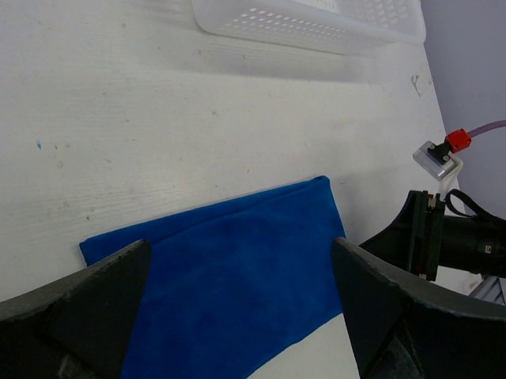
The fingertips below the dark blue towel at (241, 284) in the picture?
no

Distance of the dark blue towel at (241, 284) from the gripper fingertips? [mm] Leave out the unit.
166

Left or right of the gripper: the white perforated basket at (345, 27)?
right

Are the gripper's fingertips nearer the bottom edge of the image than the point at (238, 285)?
no

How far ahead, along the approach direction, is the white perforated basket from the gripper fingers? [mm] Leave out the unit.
267

